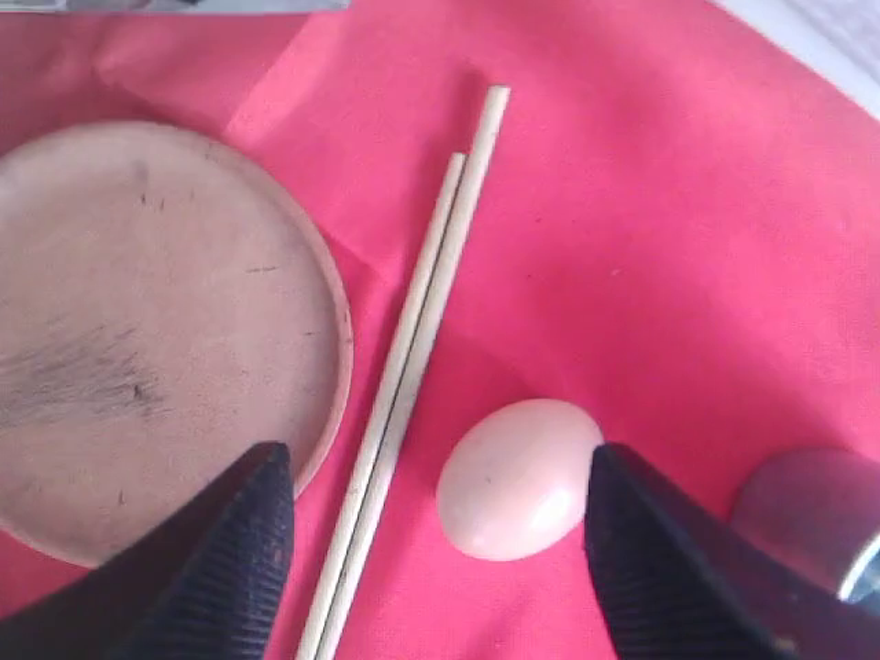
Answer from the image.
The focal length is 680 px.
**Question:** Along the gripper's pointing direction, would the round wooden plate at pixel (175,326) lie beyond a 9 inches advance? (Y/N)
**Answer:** N

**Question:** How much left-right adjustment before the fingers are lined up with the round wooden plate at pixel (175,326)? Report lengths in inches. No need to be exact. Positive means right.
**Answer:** -4

